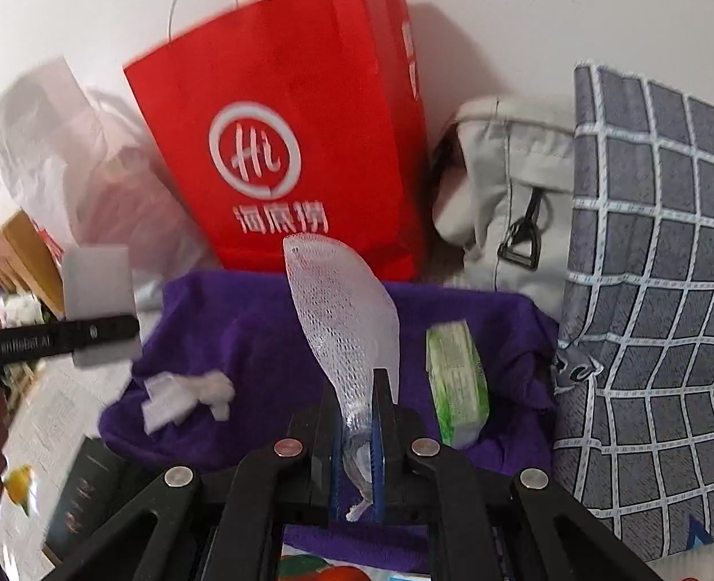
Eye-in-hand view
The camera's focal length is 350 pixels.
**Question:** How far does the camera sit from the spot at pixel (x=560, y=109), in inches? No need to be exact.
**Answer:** The spot at pixel (x=560, y=109) sits about 7 in away.

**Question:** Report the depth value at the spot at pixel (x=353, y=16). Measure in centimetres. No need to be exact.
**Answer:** About 17 cm from the camera.

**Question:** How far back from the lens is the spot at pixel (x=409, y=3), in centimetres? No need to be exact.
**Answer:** Looks like 24 cm.

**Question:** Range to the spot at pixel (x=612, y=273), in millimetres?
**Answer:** Estimated at 164 mm.

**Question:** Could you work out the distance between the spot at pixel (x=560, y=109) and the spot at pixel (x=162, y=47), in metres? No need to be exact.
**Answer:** Roughly 0.30 m.

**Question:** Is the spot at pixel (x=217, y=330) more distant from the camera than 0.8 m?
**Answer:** no

